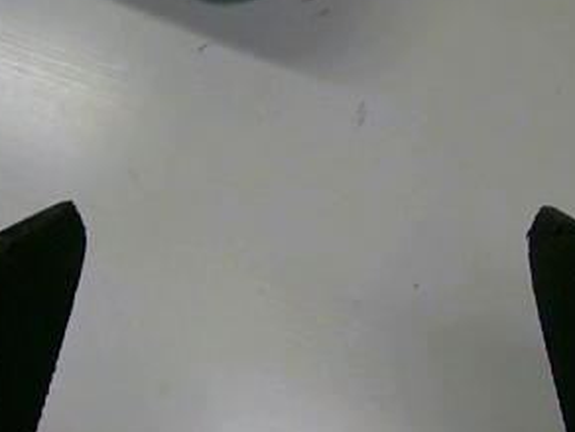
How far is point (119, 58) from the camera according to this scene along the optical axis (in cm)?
51.8

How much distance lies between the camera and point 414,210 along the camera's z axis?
543mm

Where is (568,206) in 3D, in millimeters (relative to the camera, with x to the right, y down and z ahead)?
(204, -7, 553)

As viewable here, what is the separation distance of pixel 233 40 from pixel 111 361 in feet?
0.750

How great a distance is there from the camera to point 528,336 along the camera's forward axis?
1.826 feet

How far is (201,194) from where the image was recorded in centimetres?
52.9

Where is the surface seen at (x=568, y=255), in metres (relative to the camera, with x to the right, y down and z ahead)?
(0.045, 0.006, 0.124)

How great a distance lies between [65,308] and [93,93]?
0.397 meters

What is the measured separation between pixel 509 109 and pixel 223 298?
24.1 cm

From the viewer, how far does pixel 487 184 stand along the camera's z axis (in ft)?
1.793

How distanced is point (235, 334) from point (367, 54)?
0.695 feet

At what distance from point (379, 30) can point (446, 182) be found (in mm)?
117

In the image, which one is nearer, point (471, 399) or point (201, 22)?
point (201, 22)

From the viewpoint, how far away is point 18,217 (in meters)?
0.519

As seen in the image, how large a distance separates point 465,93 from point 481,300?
0.482 ft

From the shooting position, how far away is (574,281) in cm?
12.0

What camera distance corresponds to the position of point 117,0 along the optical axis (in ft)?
1.690

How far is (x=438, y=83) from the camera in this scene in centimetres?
53.9

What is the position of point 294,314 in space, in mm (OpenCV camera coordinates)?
(5, 66, 540)
